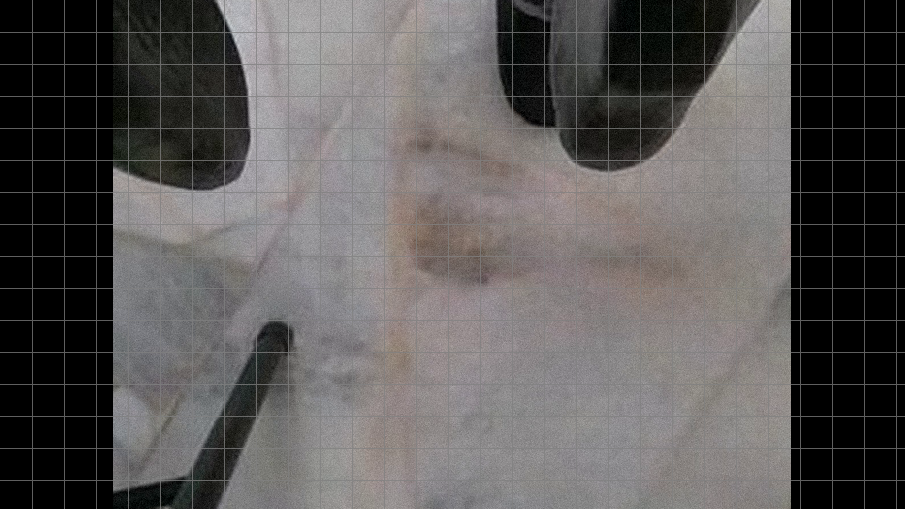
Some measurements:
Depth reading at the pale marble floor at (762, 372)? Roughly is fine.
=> 64 centimetres
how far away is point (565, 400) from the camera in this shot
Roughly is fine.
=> 65 centimetres
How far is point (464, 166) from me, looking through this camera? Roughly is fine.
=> 64 centimetres
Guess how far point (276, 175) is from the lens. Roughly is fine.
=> 65 centimetres
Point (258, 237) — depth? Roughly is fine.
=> 65 centimetres
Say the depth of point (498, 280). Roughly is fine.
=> 65 centimetres
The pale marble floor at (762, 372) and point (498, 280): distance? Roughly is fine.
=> 20 centimetres
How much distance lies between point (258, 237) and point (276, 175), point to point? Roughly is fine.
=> 5 centimetres
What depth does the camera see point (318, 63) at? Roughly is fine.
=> 64 centimetres
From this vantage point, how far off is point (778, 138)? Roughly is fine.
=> 63 centimetres
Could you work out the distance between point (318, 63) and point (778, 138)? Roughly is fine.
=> 32 centimetres
